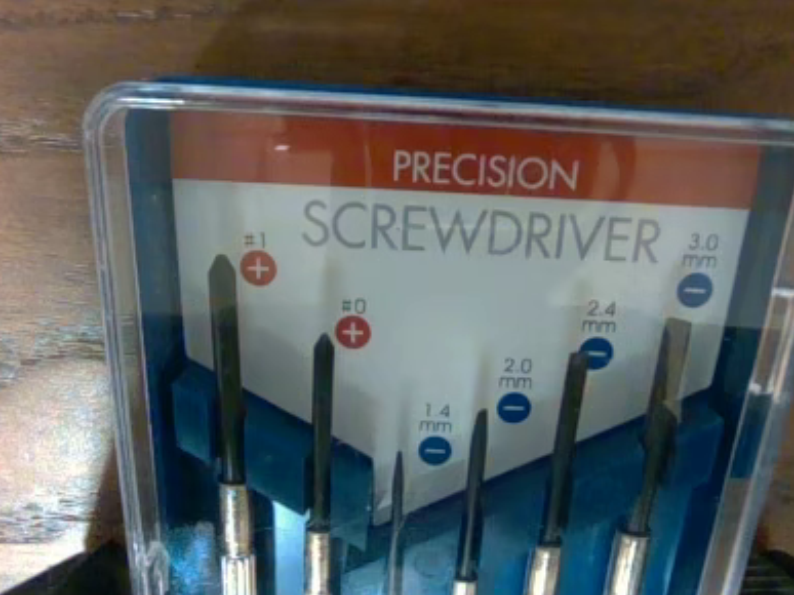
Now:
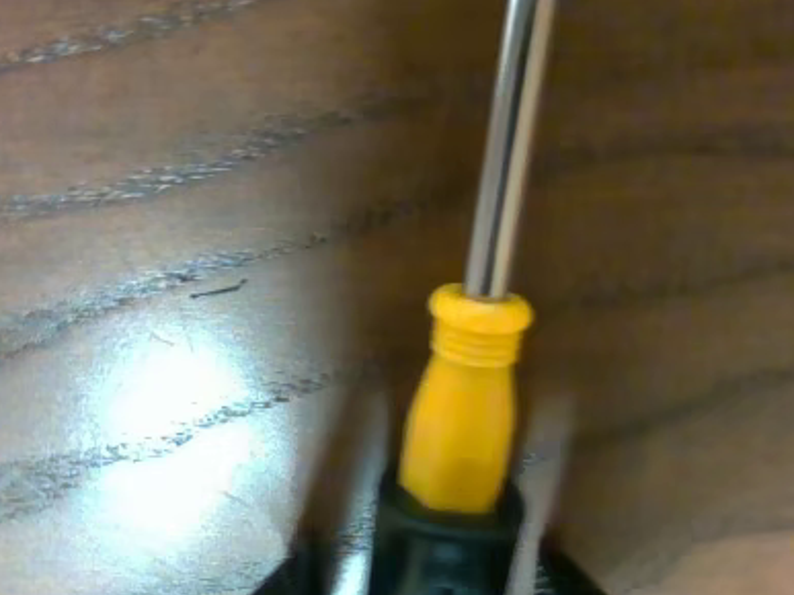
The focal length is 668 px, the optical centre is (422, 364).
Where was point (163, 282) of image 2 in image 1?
out of view
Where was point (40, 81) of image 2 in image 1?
out of view
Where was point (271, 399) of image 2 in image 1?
out of view
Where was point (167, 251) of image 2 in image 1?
out of view
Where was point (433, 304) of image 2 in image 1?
out of view
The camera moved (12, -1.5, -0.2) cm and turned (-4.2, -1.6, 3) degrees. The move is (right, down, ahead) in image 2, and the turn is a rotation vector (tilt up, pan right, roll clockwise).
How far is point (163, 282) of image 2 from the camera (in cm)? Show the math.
Match in image 1: out of view, so can't triangulate
Estimated depth ≈ 7.7 cm
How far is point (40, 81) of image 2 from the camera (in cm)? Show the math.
Match in image 1: out of view, so can't triangulate
Estimated depth ≈ 6.8 cm
